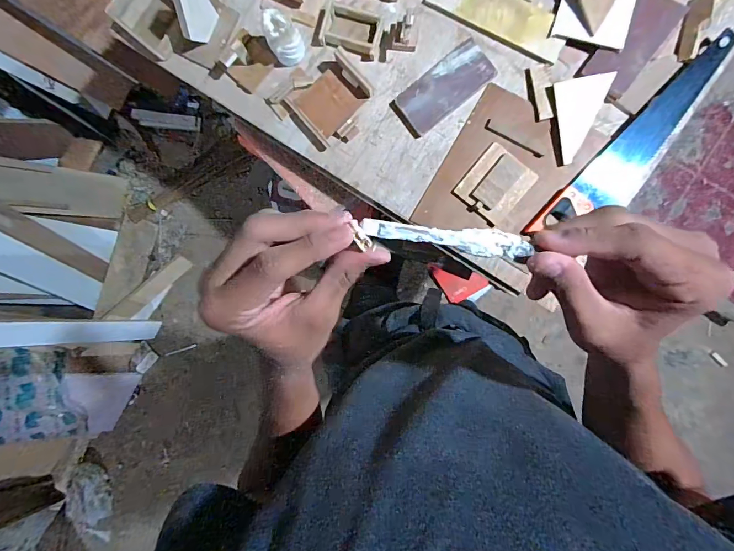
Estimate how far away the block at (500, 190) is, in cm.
75.7
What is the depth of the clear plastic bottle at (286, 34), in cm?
73.1
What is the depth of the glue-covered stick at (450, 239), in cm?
21.2
